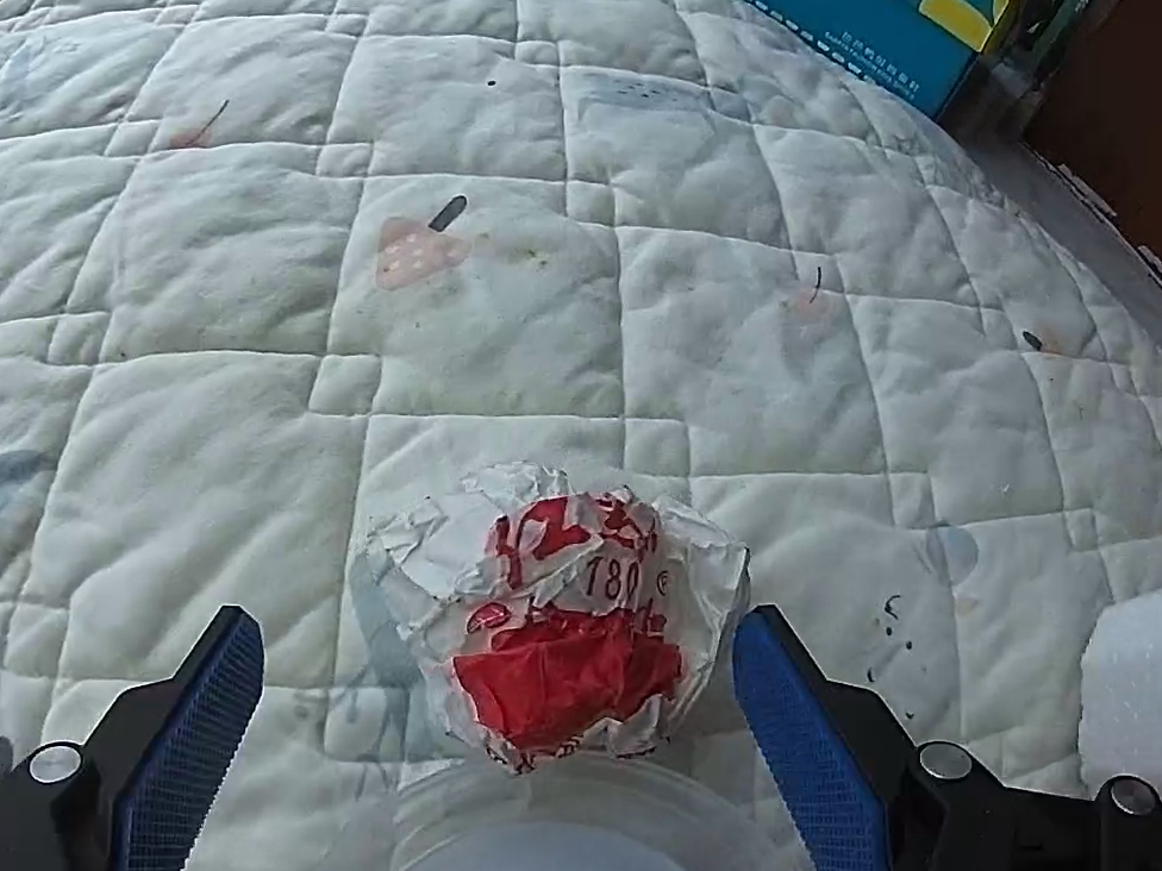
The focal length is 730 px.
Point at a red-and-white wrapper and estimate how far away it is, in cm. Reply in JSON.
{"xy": [555, 616], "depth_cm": 10.4}
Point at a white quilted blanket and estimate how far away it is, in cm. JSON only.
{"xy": [47, 338], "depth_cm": 17.0}
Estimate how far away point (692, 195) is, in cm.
21.9
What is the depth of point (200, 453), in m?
0.161
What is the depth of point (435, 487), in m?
0.164
